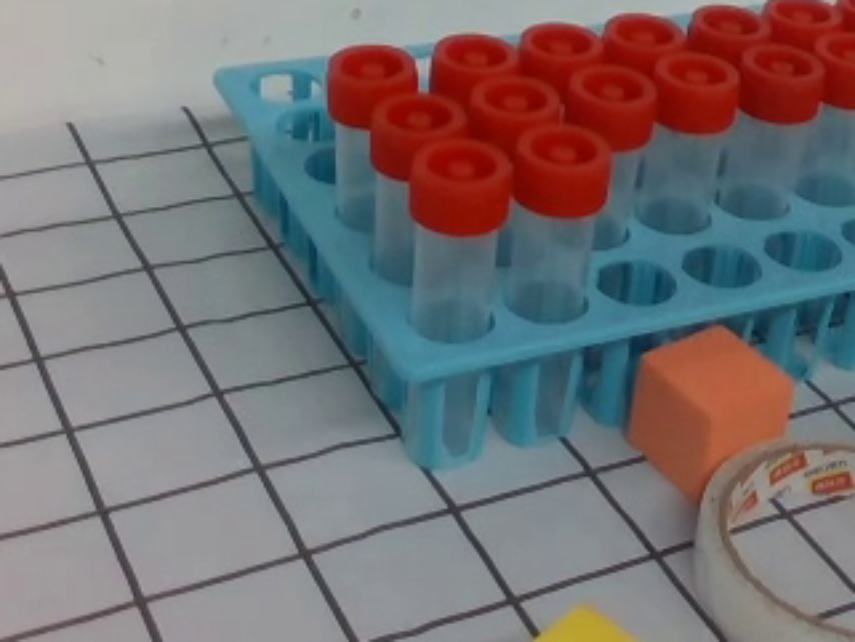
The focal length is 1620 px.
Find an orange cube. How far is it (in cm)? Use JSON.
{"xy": [709, 398], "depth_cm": 49.2}
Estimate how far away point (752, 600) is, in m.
0.45
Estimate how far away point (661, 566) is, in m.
0.47
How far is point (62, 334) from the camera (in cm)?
54.6
